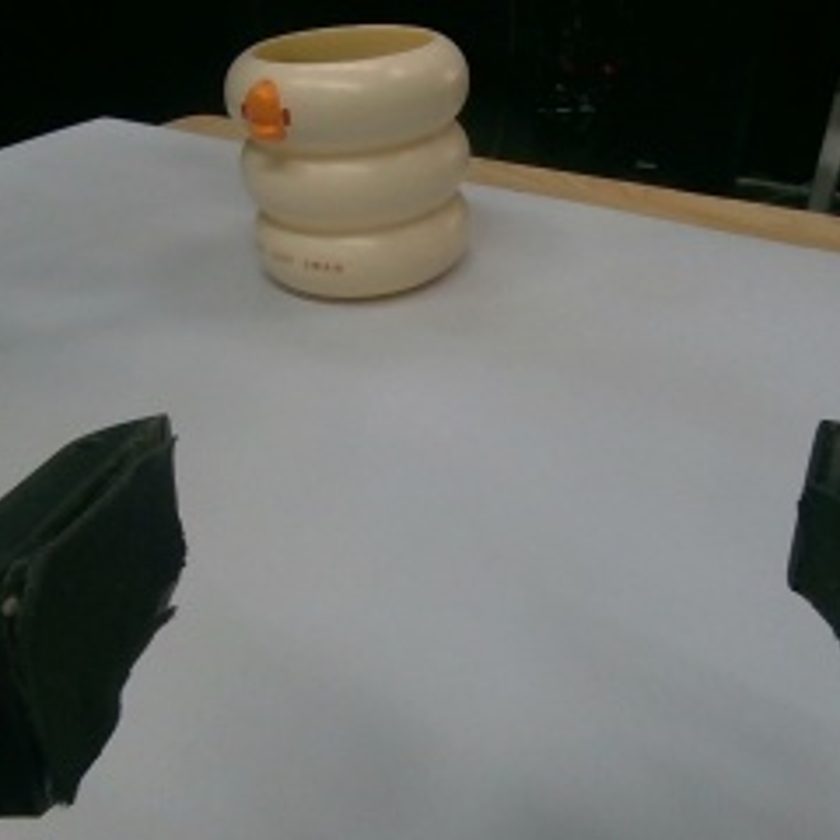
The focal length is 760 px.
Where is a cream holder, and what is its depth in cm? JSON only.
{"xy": [344, 96], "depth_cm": 28.6}
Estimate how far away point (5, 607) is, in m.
0.060
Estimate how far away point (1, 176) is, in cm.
52.3
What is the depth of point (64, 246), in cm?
41.3
